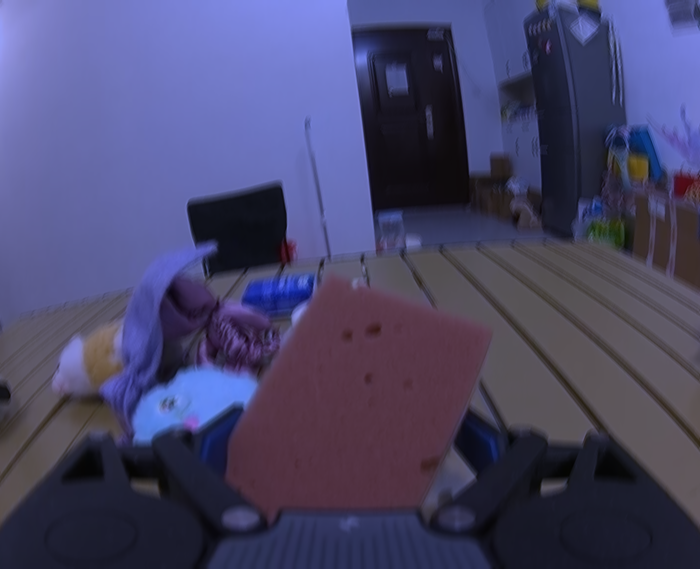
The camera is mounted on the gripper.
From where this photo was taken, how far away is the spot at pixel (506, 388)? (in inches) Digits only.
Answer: 8.5
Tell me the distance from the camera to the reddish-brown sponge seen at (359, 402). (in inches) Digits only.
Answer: 4.2
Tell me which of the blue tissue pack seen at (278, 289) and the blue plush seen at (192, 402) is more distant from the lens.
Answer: blue tissue pack
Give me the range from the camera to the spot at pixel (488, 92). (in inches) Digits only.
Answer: 138.4
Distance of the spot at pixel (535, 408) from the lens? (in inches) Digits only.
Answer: 7.5
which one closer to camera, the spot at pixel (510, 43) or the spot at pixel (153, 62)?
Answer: spot at pixel (153, 62)
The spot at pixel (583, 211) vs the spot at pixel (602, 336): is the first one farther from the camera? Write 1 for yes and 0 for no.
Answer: 1
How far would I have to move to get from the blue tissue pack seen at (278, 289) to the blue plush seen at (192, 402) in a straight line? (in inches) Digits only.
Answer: 8.1
